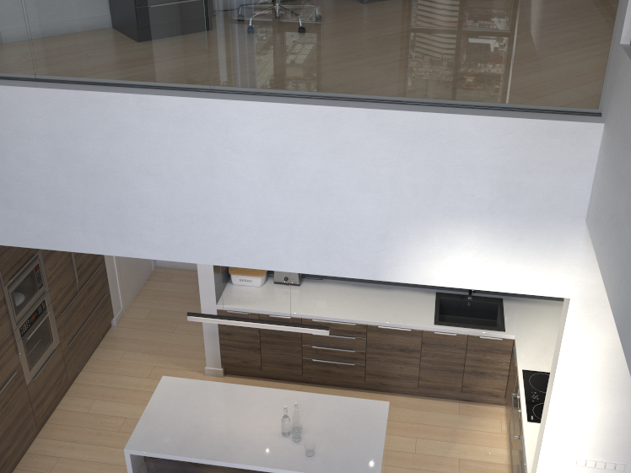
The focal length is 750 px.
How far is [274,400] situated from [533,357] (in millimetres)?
2208

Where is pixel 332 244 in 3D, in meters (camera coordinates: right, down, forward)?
(0.10, 0.04, 4.27)

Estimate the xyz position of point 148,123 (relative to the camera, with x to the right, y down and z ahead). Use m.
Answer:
(-0.91, -0.62, 4.09)

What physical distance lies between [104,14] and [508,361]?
457 cm

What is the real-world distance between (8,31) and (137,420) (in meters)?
3.96

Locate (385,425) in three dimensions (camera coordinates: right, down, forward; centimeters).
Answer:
(53, 141, 563)

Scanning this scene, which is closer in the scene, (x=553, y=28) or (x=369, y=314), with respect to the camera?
(x=553, y=28)

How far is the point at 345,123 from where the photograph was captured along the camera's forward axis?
3.88 metres

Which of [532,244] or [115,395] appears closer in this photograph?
[532,244]

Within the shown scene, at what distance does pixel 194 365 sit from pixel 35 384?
5.14 feet

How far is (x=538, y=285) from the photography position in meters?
4.17

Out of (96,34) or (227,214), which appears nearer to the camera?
(96,34)

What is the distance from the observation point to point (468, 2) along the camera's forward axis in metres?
3.56

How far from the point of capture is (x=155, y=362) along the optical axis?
756cm

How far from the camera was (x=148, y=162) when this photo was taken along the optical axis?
4209 millimetres

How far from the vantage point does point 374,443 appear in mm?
5472

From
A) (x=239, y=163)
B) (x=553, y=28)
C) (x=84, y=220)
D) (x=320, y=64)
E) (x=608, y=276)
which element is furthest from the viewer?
(x=84, y=220)

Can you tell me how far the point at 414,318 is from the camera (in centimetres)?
677

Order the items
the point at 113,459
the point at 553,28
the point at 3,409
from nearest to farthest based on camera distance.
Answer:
1. the point at 553,28
2. the point at 3,409
3. the point at 113,459

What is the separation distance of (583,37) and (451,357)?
3.82 m

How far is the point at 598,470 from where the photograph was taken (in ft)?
15.7

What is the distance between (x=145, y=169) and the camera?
4235 millimetres

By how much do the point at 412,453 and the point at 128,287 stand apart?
3.66 metres
